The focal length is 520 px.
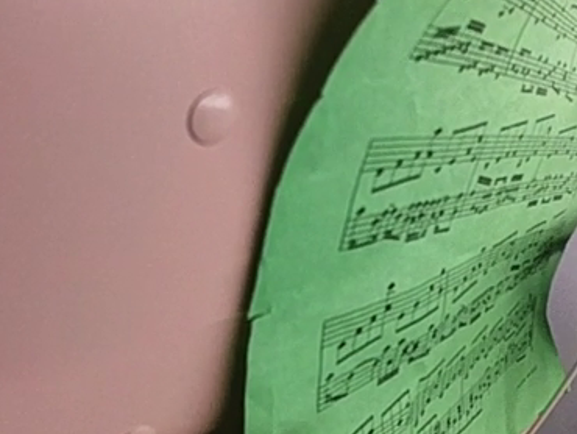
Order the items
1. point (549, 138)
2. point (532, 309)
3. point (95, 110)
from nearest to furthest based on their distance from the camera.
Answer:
point (95, 110)
point (549, 138)
point (532, 309)

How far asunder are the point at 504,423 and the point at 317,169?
0.17 meters

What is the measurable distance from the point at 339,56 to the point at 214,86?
0.02m

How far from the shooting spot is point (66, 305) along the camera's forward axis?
69 mm

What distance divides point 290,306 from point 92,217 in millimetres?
47

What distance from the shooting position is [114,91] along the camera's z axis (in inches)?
2.41

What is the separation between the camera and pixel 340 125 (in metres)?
0.09

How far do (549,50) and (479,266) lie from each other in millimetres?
69

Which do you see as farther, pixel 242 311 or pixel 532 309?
pixel 532 309

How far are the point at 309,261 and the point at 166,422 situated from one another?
0.04 m

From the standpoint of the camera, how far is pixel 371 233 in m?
0.11

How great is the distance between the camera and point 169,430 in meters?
0.09

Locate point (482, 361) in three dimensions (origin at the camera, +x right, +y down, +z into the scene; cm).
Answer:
(7.5, 5.5, 18.7)

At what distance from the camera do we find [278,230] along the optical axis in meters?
0.09

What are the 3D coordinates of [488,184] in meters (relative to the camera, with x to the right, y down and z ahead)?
(0.055, -0.009, 0.136)

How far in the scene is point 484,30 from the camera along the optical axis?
0.10 m

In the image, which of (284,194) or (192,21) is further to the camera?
(284,194)

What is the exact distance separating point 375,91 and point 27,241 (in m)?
0.06

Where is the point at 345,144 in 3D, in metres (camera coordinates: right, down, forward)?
(0.010, -0.013, 0.090)

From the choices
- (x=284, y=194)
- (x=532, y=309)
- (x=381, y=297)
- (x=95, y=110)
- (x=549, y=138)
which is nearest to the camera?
(x=95, y=110)

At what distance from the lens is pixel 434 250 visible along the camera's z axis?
13.1 centimetres

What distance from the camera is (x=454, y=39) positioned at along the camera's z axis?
0.10 meters

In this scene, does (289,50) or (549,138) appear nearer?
(289,50)
